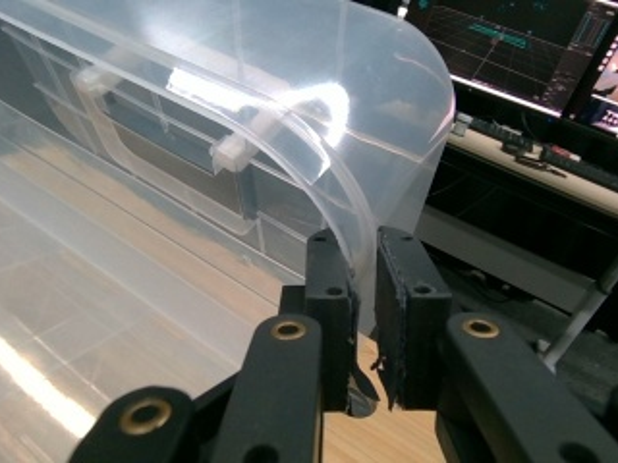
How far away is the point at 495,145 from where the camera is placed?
1.198 meters

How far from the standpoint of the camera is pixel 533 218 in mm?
1709

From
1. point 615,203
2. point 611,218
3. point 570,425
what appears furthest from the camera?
point 615,203

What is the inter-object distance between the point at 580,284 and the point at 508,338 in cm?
167.6

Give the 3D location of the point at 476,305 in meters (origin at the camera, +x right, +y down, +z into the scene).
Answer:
(0.736, 0.327, 1.816)

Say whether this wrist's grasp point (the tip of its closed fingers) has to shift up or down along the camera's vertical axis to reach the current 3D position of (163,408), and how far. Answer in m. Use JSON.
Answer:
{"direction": "down", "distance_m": 0.017}

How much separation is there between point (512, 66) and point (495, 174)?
2.077 ft

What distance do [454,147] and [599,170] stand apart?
0.605 m

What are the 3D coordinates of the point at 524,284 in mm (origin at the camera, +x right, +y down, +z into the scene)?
(811, 199, 1544)

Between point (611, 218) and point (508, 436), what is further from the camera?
point (611, 218)

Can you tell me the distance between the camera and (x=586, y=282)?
1.442 meters

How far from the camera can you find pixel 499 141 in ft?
4.160

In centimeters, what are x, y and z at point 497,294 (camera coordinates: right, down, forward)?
(88.9, 29.6, 194.3)

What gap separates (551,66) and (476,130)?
1.140 feet

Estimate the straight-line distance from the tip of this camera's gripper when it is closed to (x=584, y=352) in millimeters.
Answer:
2048

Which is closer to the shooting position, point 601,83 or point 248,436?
point 248,436

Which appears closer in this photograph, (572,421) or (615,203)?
(572,421)

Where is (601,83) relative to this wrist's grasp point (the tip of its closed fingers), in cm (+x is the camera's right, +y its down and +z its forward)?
(91.0, -47.4, 116.7)

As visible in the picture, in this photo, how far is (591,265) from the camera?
65.35 inches

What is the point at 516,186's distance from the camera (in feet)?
3.141

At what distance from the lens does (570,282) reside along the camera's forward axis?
57.49 inches

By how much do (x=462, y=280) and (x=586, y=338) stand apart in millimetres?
582

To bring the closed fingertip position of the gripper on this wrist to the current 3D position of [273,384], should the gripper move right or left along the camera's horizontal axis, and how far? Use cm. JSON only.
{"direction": "left", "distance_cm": 1.8}

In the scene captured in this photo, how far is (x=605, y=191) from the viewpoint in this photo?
1.079 m

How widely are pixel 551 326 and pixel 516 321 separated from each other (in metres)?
0.173

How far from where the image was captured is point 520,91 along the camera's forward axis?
1.392 m

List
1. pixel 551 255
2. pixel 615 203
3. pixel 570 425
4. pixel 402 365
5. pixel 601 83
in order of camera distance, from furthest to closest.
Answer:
pixel 551 255 > pixel 601 83 > pixel 615 203 > pixel 402 365 > pixel 570 425
